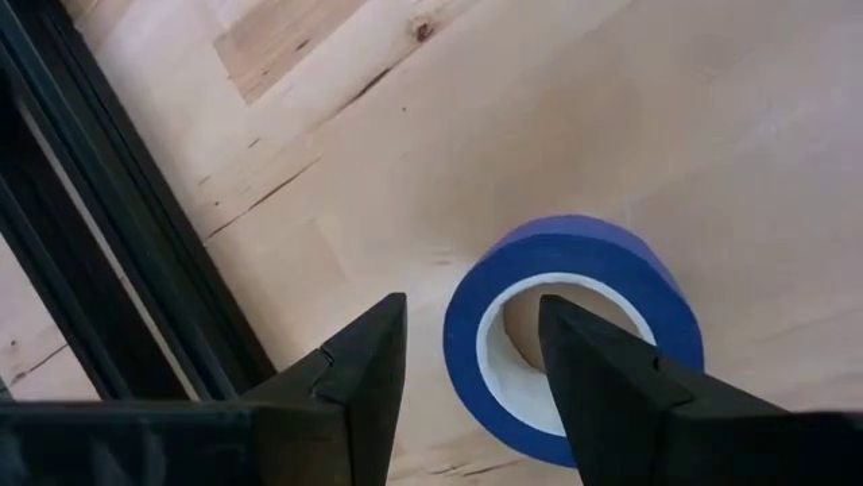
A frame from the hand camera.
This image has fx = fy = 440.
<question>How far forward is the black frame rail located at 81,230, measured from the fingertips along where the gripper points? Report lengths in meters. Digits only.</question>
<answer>0.061</answer>
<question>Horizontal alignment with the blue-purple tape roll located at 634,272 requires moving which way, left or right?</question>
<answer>right</answer>
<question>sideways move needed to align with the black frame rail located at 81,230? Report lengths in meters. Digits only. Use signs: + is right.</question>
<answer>-0.146</answer>
